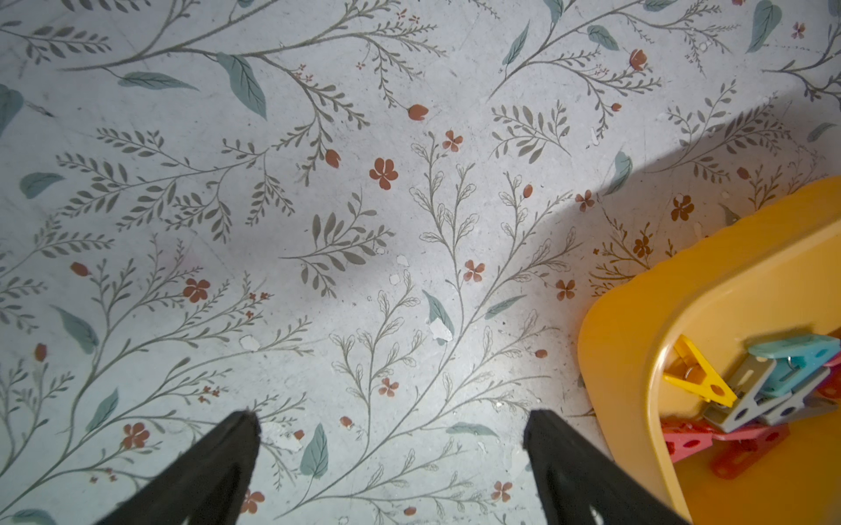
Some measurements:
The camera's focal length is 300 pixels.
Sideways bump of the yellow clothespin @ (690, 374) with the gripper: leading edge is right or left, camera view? right
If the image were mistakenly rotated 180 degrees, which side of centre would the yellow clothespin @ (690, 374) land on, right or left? left
